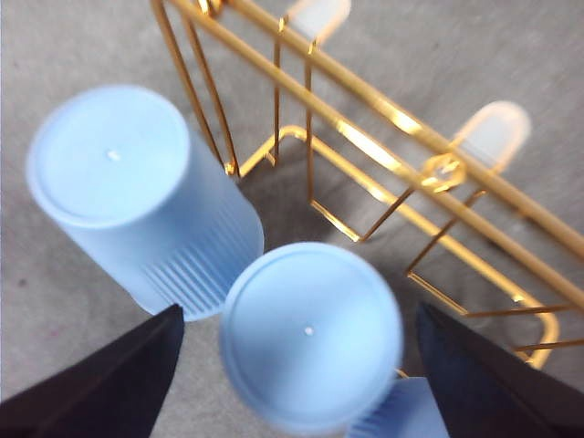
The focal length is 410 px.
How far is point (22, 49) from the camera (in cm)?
34.3
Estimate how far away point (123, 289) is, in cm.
27.8
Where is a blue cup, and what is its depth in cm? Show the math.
Position in the image: (137, 189)
Opposite edges: (91, 256), (204, 143)
Size in pixels = √((204 − 91)² + (256 − 143)²) = 160 px
Real size ≈ 5.8 cm
Depth = focal length × real size ÷ size in pixels = 410 × 5.8 ÷ 160 = 14.9 cm
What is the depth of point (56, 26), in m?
0.349
